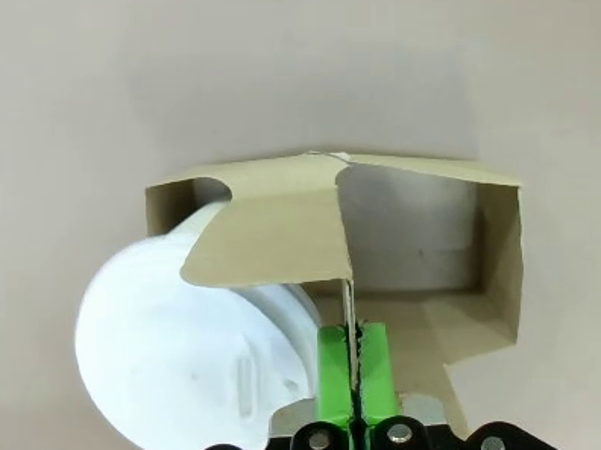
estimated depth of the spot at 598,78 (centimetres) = 30.4
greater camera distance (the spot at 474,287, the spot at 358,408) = spot at 474,287
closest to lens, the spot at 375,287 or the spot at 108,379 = spot at 108,379
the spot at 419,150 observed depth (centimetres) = 32.3
